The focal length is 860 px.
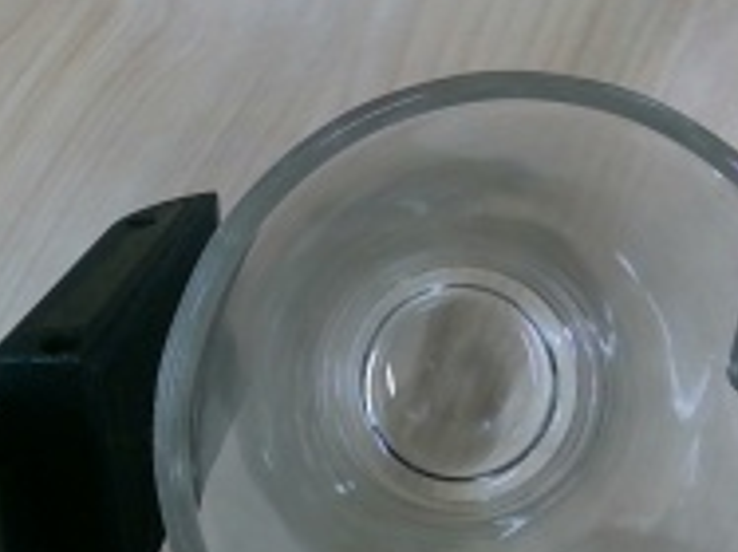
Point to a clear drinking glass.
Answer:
(518,400)

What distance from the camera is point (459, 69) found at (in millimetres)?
219

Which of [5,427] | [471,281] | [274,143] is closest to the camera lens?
[5,427]

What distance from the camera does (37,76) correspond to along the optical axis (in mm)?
229

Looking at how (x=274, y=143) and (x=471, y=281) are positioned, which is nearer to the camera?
(x=471, y=281)

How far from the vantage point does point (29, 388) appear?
7.2 cm

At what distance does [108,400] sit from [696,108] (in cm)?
18.2

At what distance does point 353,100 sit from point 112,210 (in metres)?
0.068

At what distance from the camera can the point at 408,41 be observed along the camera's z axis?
22.0cm

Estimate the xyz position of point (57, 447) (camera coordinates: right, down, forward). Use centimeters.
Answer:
(-2.6, 1.4, 7.4)

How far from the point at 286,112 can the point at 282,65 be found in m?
0.013

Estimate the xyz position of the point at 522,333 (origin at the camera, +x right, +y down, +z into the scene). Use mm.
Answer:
(32, 12, 180)

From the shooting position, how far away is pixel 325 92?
0.726 ft

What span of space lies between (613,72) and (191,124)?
0.110 meters

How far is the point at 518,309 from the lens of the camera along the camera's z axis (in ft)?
0.584

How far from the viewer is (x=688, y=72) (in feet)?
0.700

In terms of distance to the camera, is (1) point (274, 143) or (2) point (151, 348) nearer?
(2) point (151, 348)

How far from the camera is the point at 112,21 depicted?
0.749 feet
